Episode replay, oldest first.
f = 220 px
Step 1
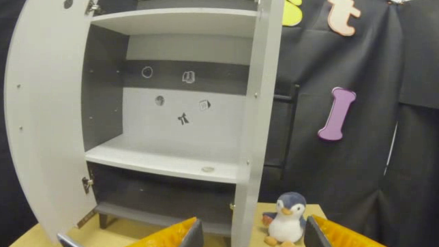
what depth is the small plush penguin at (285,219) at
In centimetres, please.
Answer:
69.5
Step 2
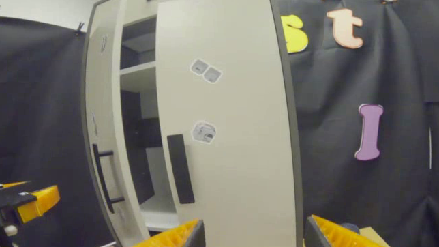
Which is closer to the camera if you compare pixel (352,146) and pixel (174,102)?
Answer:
pixel (174,102)
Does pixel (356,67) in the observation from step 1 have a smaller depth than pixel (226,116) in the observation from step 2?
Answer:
no
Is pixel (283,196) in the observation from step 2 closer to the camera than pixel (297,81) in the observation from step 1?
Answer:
yes
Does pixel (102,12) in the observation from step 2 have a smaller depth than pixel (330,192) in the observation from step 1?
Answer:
yes
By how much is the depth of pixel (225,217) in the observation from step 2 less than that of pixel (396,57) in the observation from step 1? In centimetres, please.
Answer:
41.7
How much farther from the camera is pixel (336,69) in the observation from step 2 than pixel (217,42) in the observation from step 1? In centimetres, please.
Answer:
18.7
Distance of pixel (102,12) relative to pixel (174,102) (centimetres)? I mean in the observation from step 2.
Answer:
43.7
